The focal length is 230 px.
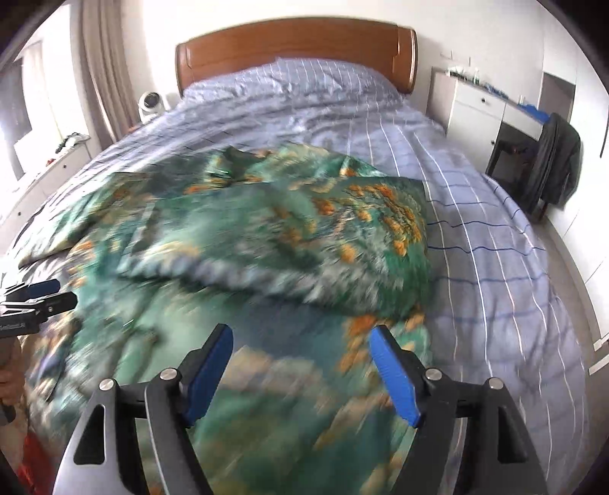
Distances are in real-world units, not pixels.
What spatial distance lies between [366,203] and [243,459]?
268mm

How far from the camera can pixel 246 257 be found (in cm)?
21.6

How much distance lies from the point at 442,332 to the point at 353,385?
109mm

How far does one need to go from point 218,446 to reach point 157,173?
1.530ft

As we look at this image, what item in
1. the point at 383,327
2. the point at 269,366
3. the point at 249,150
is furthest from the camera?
the point at 249,150

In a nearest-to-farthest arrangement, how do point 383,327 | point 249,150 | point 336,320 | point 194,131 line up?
point 383,327 → point 336,320 → point 249,150 → point 194,131

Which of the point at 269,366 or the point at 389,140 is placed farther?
the point at 389,140

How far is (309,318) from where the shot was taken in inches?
7.75

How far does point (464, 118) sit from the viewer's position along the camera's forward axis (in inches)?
39.48

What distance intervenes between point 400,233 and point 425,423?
0.201 metres

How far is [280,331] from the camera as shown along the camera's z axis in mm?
188

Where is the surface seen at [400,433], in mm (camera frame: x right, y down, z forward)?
(67, 113, 115)

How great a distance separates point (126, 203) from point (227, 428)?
15.32 inches

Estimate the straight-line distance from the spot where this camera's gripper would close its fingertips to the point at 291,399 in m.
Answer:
0.062

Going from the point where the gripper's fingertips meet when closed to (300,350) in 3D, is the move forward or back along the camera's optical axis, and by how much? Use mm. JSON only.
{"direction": "forward", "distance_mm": 43}

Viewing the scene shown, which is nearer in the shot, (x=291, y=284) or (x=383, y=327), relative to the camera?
(x=383, y=327)

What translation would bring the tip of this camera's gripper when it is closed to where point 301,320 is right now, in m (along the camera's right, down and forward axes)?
(0.000, 0.013, 0.066)

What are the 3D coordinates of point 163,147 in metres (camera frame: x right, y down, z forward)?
(-0.430, -0.364, 0.586)

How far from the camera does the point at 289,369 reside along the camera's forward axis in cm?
16.1

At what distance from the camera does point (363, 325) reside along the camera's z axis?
0.192 meters

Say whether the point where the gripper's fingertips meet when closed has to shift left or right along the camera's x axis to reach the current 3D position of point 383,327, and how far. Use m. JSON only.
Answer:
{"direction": "right", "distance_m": 0.040}

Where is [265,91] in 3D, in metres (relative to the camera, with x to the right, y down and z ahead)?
(-0.193, -0.971, 1.062)

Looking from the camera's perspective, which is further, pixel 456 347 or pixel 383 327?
pixel 456 347

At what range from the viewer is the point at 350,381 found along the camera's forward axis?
5.99 inches

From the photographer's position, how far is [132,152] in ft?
1.980

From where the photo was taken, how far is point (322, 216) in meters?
0.249

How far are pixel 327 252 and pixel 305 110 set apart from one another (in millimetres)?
747
